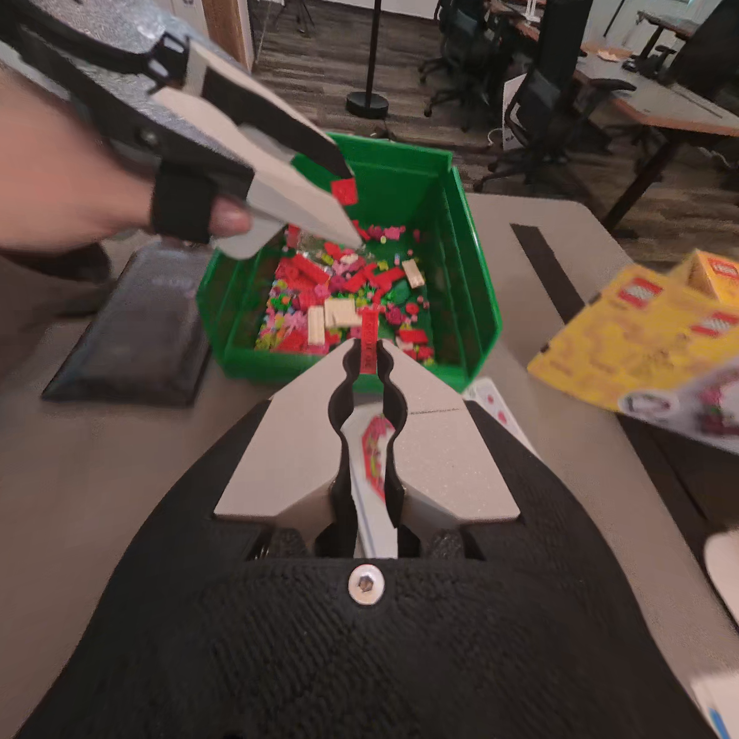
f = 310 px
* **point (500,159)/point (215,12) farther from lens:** Point (500,159).
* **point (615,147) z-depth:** 3.1 m.
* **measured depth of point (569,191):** 2.4 m.
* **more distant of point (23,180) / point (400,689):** Point (23,180).
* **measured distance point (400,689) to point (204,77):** 0.2 m.
